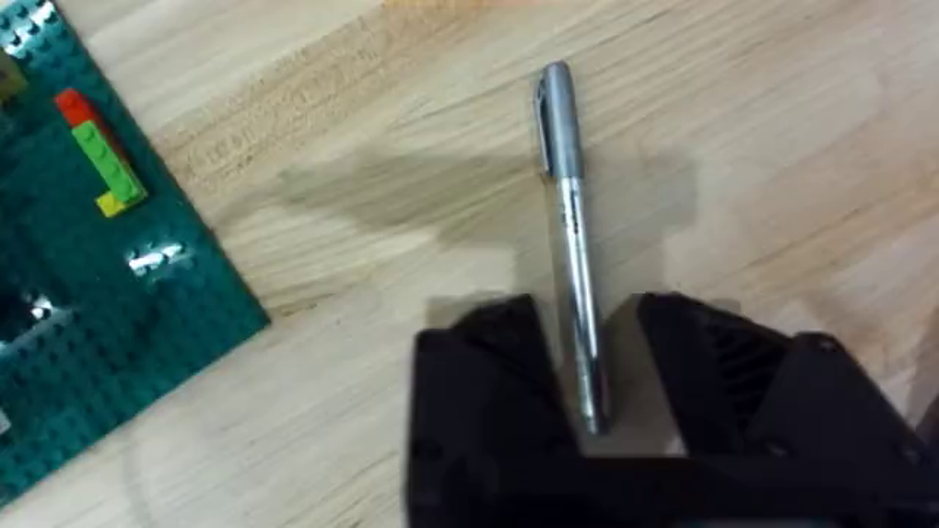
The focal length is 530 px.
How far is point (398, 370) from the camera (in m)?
0.208
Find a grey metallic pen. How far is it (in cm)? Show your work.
Pixel: (555, 107)
Endpoints: (550, 65), (597, 433)
Span in pixels = √((597 − 550)² + (433 − 65)²) = 371 px
Actual span ≈ 14.0 cm
Depth = focal length × actual span / span in pixels = 530 × 14.0 / 371 = 20.0 cm
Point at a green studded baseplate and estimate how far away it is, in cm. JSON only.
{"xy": [128, 305], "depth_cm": 20.5}
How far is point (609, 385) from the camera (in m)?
0.209
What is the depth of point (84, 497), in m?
0.206
